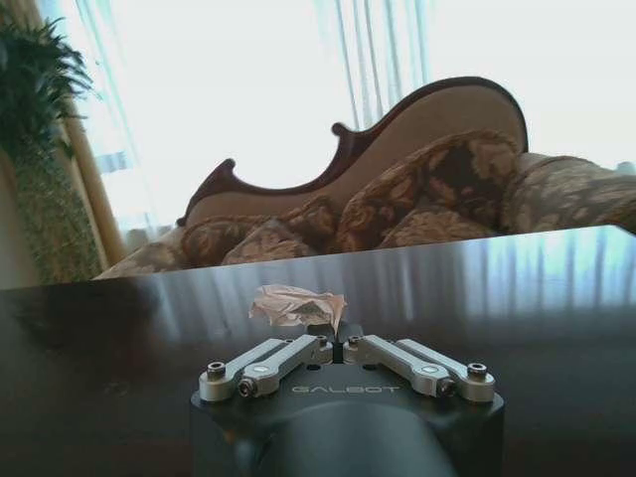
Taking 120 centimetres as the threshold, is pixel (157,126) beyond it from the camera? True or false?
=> True
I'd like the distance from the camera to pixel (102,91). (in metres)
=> Maybe 2.432 metres.
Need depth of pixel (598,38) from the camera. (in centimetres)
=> 200.6 centimetres, roughly.
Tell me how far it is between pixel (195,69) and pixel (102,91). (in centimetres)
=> Somewhere around 63.9 centimetres.
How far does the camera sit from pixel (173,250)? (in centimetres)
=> The camera is 169.0 centimetres from pixel (173,250).
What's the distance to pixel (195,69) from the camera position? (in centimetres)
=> It's roughly 230.9 centimetres from the lens.
